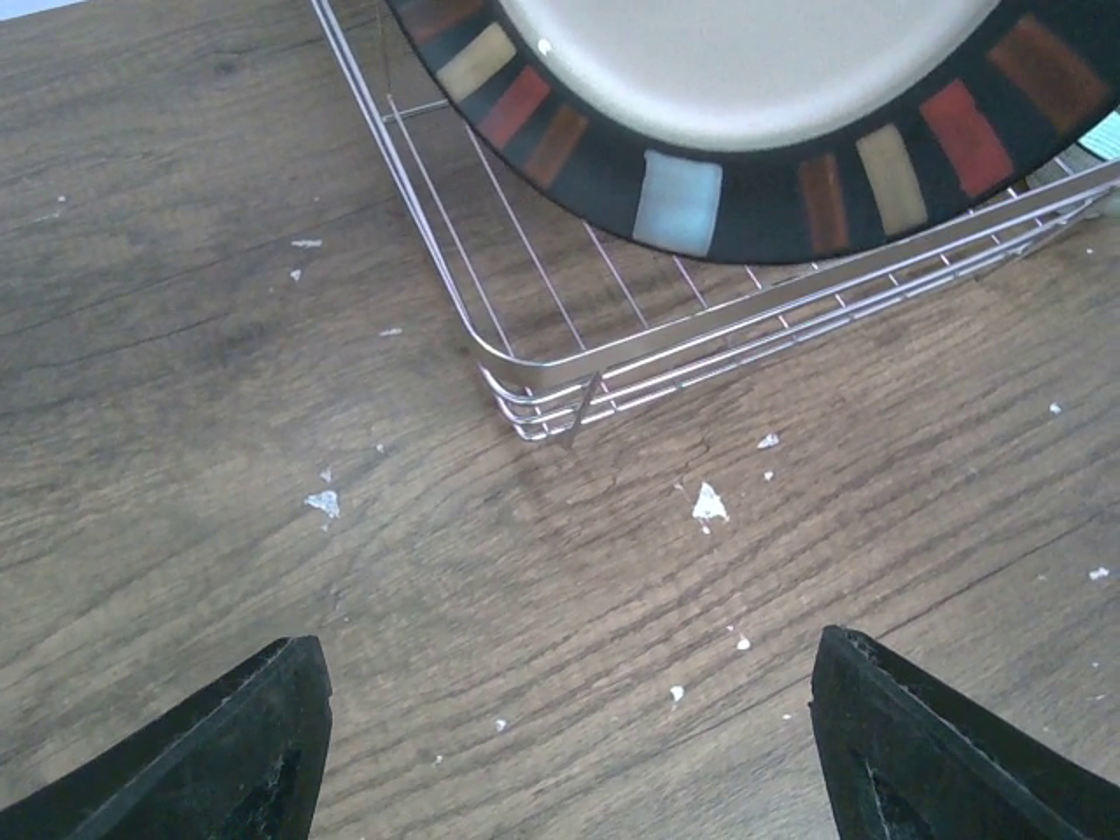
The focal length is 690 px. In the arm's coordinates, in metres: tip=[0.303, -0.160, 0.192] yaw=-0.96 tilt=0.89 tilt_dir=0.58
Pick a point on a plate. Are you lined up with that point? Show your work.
Plate: at (783, 132)
Spot straight below the gripper: (555, 731)
Gap right in the image ≈ 0.063 m
Gap up in the image ≈ 0.150 m
Image right, in the arm's axes = (cos(yaw), sin(yaw)) = (cos(-0.96), sin(-0.96)) = (0.574, -0.819)
Image up, in the arm's axes = (-sin(yaw), cos(yaw)) = (0.819, 0.574)
Move = gap right × image right + gap up × image up = 0.063 × (0.574, -0.819) + 0.150 × (0.819, 0.574) = (0.159, 0.035) m
Goal = tip + move = (0.303, -0.160) + (0.159, 0.035) = (0.462, -0.125) m
Length of the move = √(0.159² + 0.035²) = 0.163 m
Lined up (within 0.02 m)? 0.163 ≥ 0.02, so no
